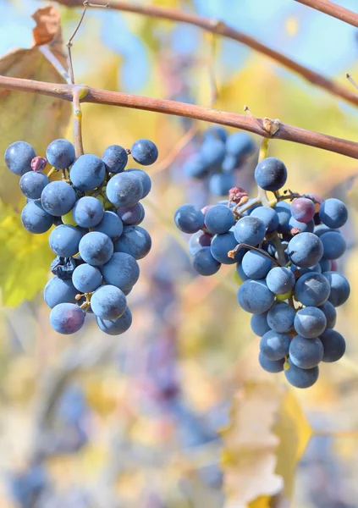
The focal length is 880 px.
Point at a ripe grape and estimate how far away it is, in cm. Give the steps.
Location: (67, 318)
Edge pixels: (49, 318), (84, 317)
Apparent size = √((84 − 49)² + (318 − 317)²) = 35 px
Physical size ≈ 1.4 cm
Depth = focal length × physical size / apparent size = 880 × 1.4 / 35 = 35.2 cm
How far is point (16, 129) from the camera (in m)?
0.443
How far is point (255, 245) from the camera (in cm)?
37.3
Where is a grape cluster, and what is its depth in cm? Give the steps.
Location: (278, 267)
Edge pixels: (239, 188), (316, 379)
Apparent size = √((316 − 239)² + (379 − 188)²) = 206 px
Physical size ≈ 9.1 cm
Depth = focal length × physical size / apparent size = 880 × 9.1 / 206 = 38.9 cm
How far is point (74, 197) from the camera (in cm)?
35.7
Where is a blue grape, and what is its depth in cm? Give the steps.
Location: (121, 271)
Edge pixels: (107, 262), (136, 280)
Apparent size = √((136 − 107)² + (280 − 262)²) = 34 px
Physical size ≈ 1.4 cm
Depth = focal length × physical size / apparent size = 880 × 1.4 / 34 = 36.2 cm
